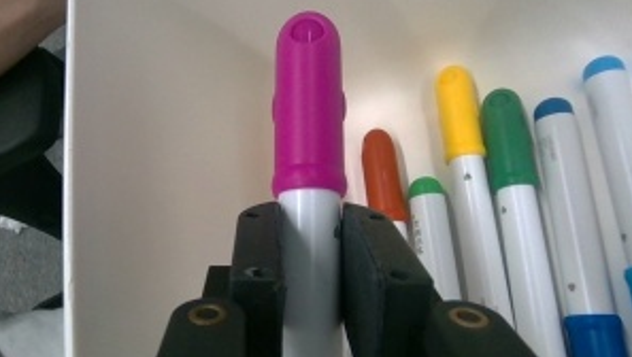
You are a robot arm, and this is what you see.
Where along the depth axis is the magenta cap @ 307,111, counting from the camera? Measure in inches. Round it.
4
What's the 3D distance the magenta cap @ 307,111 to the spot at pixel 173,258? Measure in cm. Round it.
5
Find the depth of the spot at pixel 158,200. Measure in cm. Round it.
12
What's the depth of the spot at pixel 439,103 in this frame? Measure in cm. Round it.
22
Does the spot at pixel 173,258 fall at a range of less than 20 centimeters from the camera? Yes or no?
Yes.
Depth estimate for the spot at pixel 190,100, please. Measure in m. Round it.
0.16
